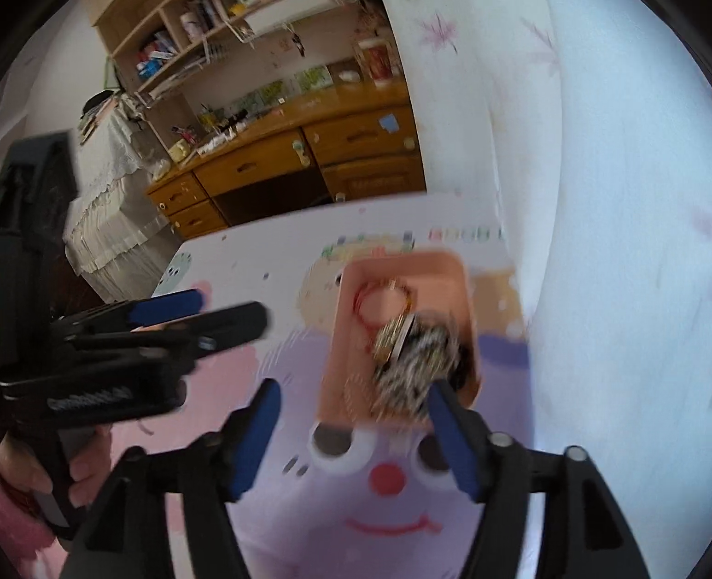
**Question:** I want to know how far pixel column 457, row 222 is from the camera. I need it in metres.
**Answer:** Roughly 0.365 metres.

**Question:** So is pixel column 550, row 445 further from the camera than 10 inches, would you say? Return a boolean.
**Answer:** false

